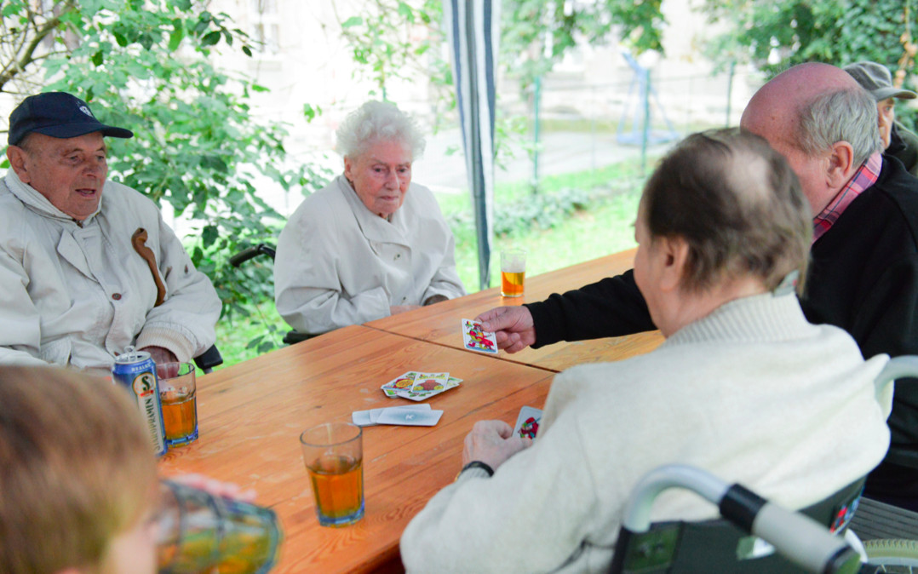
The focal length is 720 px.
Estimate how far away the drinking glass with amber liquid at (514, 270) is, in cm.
282.4
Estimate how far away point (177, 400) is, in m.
1.604
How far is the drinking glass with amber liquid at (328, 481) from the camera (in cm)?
129.4
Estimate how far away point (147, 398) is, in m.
1.484
